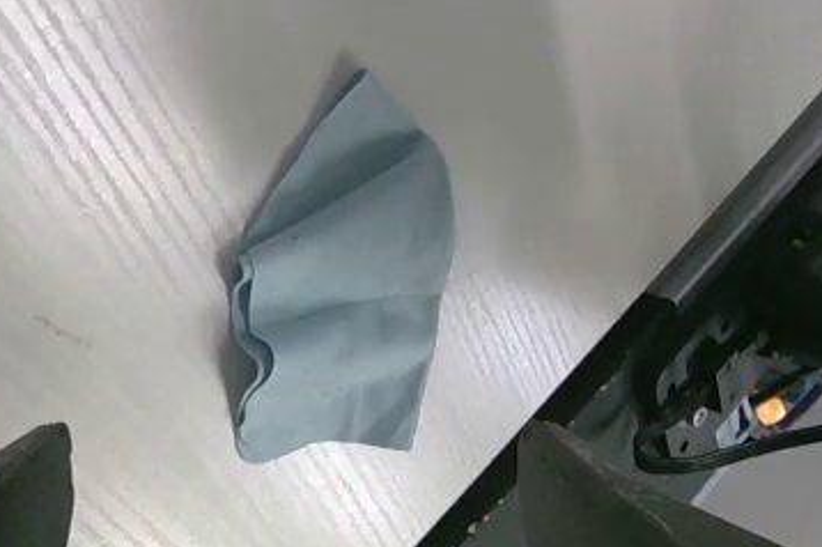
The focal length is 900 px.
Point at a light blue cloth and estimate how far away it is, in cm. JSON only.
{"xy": [347, 247], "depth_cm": 24.9}
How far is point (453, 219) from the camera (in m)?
0.277
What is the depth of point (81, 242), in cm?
20.9
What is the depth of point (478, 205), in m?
0.287
